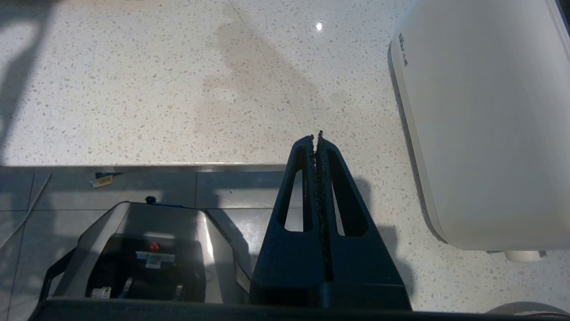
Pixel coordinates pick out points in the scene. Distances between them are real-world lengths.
Q: Please determine how far apart the spot at 36,232 and the spot at 555,300 are.
A: My estimate is 1.371 m.
Q: Which object, the spot at 36,232 or the spot at 20,29, has more distance to the camera?
A: Farther: the spot at 36,232
Q: How far back from the lens is the spot at 362,124?
A: 0.299 m or so.
